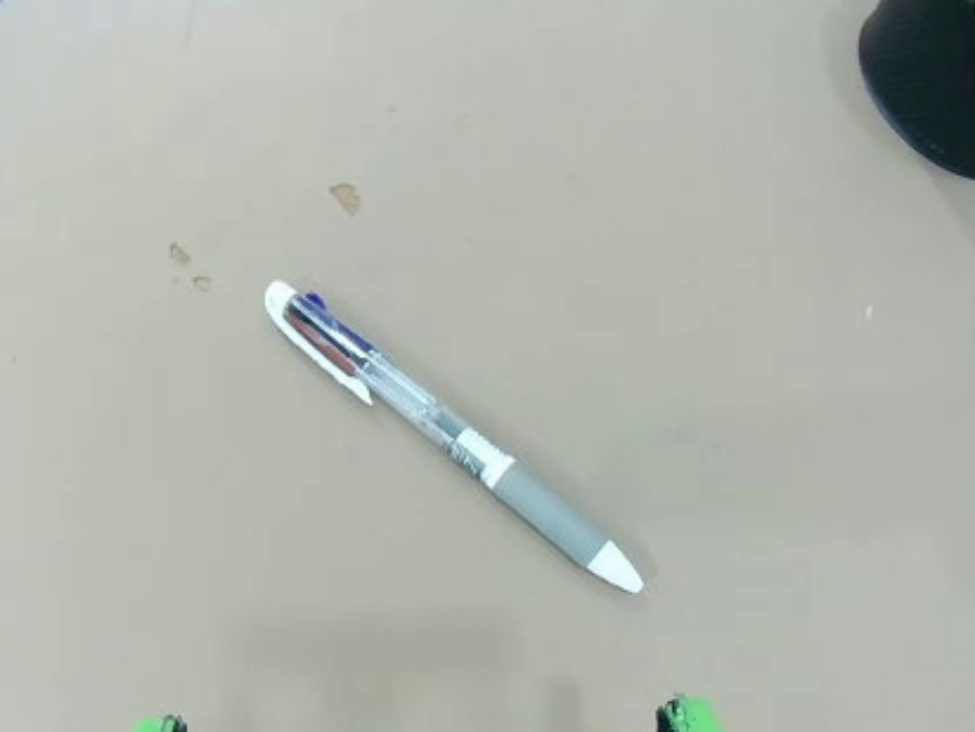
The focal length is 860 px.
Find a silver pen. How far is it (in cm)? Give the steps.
Pixel: (296, 316)
Edge pixels: (266, 289), (634, 591)
Span in pixels = √((634 − 266)² + (591 − 289)²) = 476 px
Real span ≈ 14.2 cm
Depth = focal length × real span ÷ span in pixels = 860 × 14.2 ÷ 476 = 25.7 cm
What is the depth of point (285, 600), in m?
0.25
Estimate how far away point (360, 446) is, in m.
0.25
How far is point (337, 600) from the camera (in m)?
0.25
